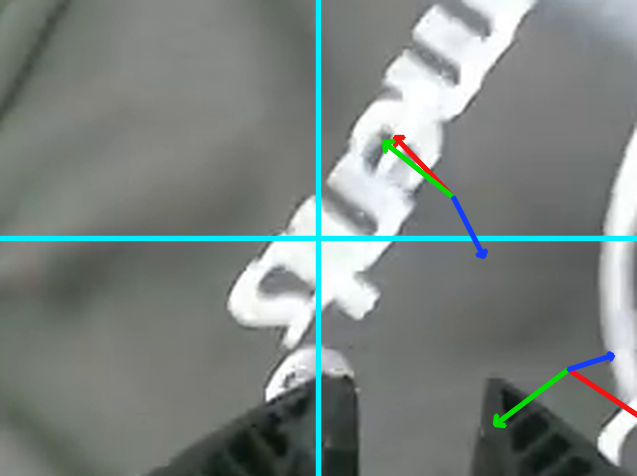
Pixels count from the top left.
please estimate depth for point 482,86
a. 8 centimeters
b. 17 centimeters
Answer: b.
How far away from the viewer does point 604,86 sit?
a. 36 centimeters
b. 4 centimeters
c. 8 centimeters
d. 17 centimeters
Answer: d.
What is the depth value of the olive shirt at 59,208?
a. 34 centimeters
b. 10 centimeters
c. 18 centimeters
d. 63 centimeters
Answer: c.
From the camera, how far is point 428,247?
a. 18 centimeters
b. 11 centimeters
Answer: a.
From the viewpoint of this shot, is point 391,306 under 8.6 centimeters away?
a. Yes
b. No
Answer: b.
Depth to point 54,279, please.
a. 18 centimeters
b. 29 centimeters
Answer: a.
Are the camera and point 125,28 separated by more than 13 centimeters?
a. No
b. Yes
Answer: b.
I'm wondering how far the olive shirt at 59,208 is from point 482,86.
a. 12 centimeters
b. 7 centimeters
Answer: b.
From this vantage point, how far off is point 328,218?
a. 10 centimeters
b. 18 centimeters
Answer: b.
